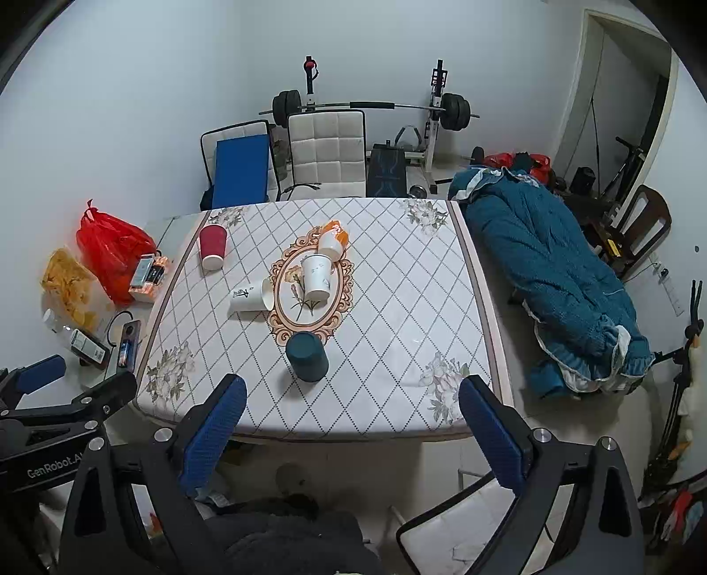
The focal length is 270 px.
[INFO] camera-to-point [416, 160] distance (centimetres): 228.5
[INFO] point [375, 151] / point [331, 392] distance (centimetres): 211.2
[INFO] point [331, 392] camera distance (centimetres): 50.4
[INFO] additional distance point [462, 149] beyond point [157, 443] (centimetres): 213.2
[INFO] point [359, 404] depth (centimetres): 49.0
